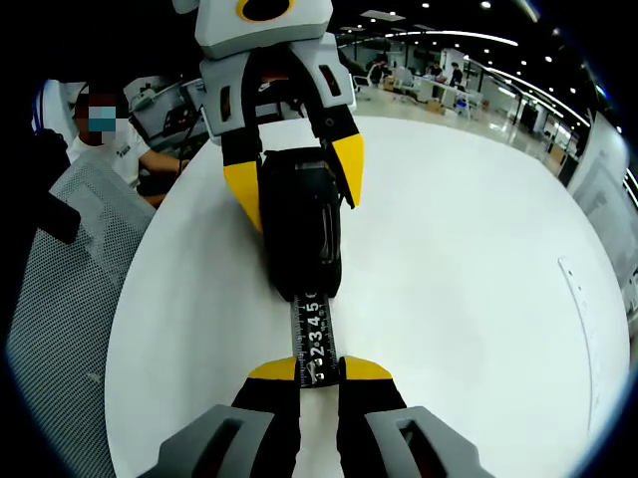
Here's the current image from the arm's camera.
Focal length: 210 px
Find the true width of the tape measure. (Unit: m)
About 0.023 m, judging by the image.

